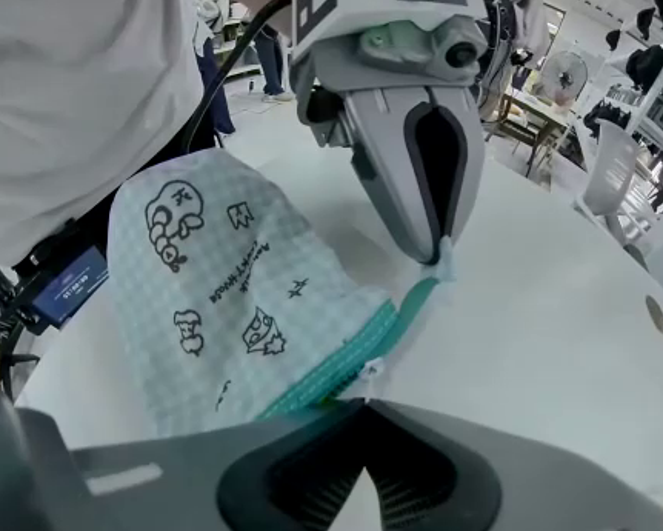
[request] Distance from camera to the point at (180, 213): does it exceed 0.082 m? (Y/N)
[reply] Y
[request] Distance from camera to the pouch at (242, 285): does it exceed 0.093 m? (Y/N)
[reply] Y
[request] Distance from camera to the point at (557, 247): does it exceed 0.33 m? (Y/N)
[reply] N
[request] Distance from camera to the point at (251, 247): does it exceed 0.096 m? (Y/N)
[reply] Y
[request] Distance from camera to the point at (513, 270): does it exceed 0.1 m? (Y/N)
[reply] Y
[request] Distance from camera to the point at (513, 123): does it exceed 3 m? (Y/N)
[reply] N
